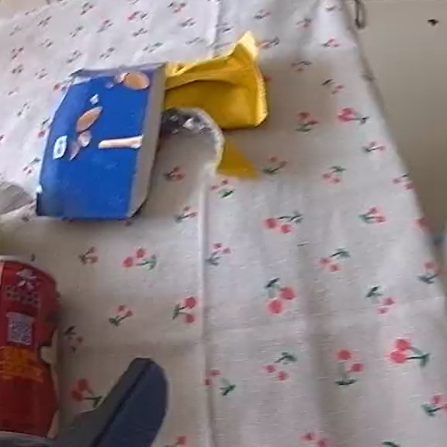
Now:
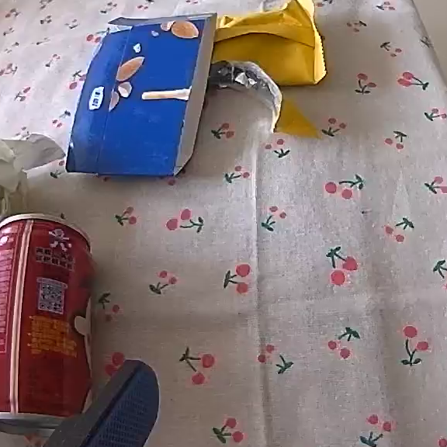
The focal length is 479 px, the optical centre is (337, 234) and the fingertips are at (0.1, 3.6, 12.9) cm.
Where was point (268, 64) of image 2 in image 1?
[214, 108]
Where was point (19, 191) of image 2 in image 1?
out of view
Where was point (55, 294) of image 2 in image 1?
[23, 327]
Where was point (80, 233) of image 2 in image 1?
[46, 273]
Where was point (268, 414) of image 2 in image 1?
[214, 432]
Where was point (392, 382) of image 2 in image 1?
[327, 401]
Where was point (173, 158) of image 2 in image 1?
[127, 202]
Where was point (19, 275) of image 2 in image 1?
out of view
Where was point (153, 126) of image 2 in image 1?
[109, 172]
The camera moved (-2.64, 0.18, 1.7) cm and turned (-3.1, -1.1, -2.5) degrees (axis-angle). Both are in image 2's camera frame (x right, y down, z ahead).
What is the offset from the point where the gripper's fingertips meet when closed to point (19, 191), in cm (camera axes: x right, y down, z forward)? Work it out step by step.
Same point in image 1: out of view, so can't triangulate
Depth by eye ≈ 20.5 cm
Right of the camera ≈ -16.3 cm
Down from the camera ≈ -2.2 cm
Offset = (right, down, depth) − fingertips = (-16.3, -2.2, 20.5) − (0.1, 3.6, 12.9) = (-16.4, -5.8, 7.6) cm
Between the fingers? no
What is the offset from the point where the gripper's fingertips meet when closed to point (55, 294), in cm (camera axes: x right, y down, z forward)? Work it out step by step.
Same point in image 1: (23, 327)
Lens distortion: too large to triangulate
Depth by eye ≈ 16.2 cm
Right of the camera ≈ -11.0 cm
Down from the camera ≈ 2.3 cm
Offset = (right, down, depth) − fingertips = (-11.0, 2.3, 16.2) − (0.1, 3.6, 12.9) = (-11.1, -1.3, 3.3) cm
Between the fingers? no
